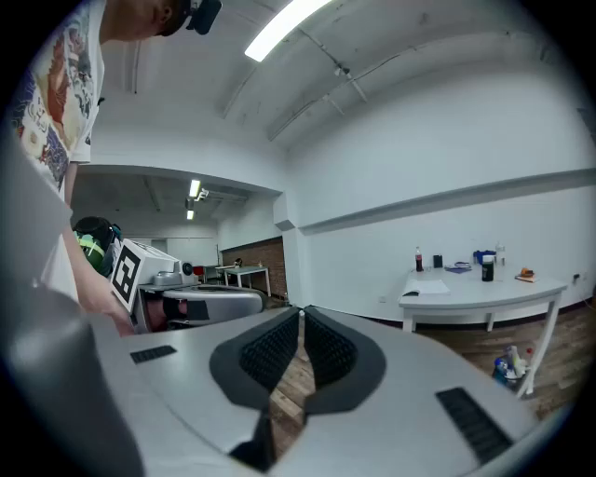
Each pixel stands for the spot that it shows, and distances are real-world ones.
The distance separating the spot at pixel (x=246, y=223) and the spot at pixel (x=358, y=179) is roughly 346 cm.
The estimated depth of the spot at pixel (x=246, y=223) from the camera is 413 cm.
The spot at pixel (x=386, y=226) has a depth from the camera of 157 cm.
